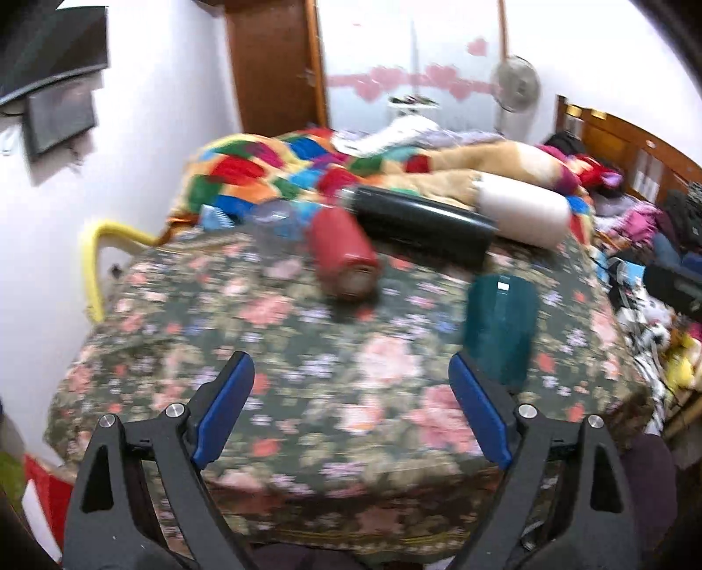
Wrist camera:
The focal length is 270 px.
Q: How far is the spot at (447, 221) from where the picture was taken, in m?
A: Approximately 0.282 m.
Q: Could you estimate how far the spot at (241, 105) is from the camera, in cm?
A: Its depth is about 216.9 cm.
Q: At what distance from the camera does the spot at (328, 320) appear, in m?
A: It's about 0.270 m away.
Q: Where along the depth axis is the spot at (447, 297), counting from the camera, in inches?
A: Around 10.9 in.
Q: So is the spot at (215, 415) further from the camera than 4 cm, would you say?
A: yes
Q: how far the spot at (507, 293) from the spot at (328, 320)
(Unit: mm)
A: Straight line: 170 mm.
